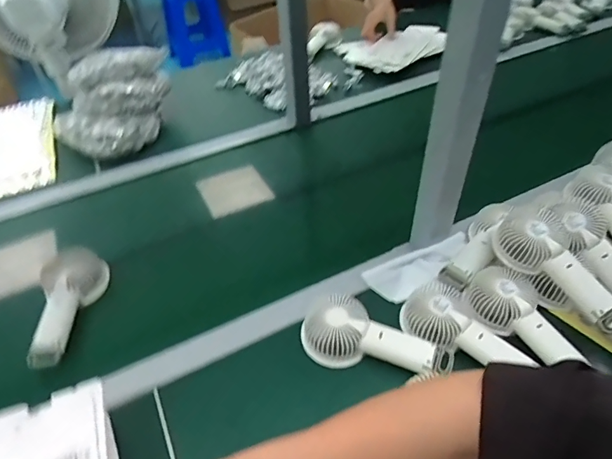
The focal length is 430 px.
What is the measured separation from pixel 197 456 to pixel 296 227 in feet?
2.24

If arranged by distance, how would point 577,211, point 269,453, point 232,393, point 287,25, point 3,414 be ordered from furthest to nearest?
point 287,25 → point 577,211 → point 232,393 → point 3,414 → point 269,453

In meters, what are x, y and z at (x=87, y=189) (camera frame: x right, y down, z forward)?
(-0.440, -0.081, 0.863)

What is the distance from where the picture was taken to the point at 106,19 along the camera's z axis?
1.08m

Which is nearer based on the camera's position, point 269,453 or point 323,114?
point 269,453

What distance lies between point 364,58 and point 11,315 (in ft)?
3.26

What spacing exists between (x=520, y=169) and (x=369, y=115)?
56.0 cm

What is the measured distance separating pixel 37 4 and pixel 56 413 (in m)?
0.82

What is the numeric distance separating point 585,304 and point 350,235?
61.2 centimetres

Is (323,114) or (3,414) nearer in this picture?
(3,414)

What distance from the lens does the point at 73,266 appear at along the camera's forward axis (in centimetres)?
61.9

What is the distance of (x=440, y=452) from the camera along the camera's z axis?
0.32m

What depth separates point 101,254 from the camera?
113.5cm

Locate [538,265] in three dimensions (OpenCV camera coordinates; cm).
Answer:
(29.5, 4.6, 54.2)

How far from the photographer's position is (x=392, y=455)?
0.32 m

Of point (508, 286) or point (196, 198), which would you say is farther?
point (196, 198)

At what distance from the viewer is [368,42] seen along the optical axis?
1.19 metres

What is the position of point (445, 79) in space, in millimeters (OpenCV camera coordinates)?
(157, -169, 480)

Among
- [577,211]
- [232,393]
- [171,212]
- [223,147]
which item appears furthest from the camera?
[171,212]

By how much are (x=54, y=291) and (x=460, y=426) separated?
0.54 metres

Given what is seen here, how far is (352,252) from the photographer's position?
3.578 feet

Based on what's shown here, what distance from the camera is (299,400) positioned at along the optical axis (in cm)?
51.9

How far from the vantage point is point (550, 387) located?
309mm
